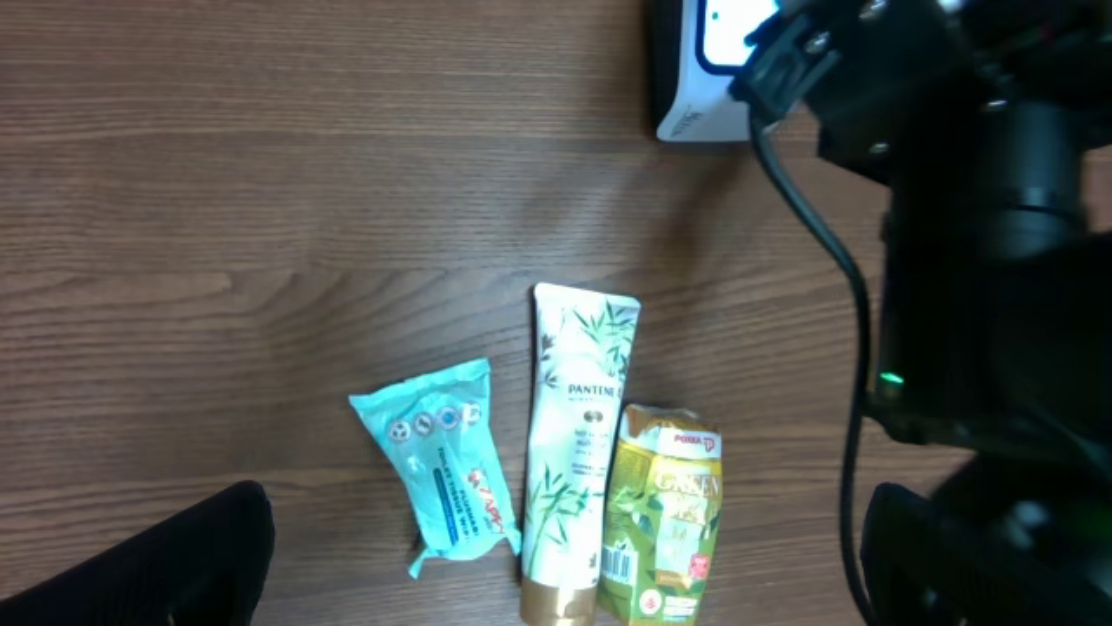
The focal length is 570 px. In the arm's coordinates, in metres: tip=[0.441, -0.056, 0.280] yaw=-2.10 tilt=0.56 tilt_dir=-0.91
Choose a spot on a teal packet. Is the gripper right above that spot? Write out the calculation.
Teal packet: at (426, 416)
Going straight down, the gripper lands at: (460, 392)
Error right in the picture ≈ -0.021 m
Error up in the picture ≈ -0.013 m
Picture right, in the arm's axes = (cos(yaw), sin(yaw)) = (cos(-2.10), sin(-2.10)) = (-0.505, -0.863)
Picture up, in the arm's axes = (-sin(yaw), cos(yaw)) = (0.863, -0.505)
Move = error right * picture right + error up * picture up = -0.021 * (-0.505, -0.863) + (-0.013) * (0.863, -0.505) = (-0.001, 0.025) m
Goal = tip + move = (0.441, -0.056) + (-0.001, 0.025) = (0.440, -0.031) m
Distance to move = sqrt((-0.001)^2 + 0.025^2) = 0.025 m
Lined up (within 0.02 m)? 0.025 >= 0.02, so no
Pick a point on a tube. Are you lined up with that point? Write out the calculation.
Tube: at (584, 319)
Going straight down, the gripper lands at: (460, 392)
Error right in the picture ≈ 0.080 m
Error up in the picture ≈ 0.048 m
Picture right, in the arm's axes = (cos(yaw), sin(yaw)) = (cos(-2.10), sin(-2.10)) = (-0.505, -0.863)
Picture up, in the arm's axes = (-sin(yaw), cos(yaw)) = (0.863, -0.505)
Move = error right * picture right + error up * picture up = 0.080 * (-0.505, -0.863) + 0.048 * (0.863, -0.505) = (0.001, -0.093) m
Goal = tip + move = (0.441, -0.056) + (0.001, -0.093) = (0.442, -0.149) m
Distance to move = sqrt(0.001^2 + (-0.093)^2) = 0.093 m
Lined up (within 0.02 m)? 0.093 >= 0.02, so no
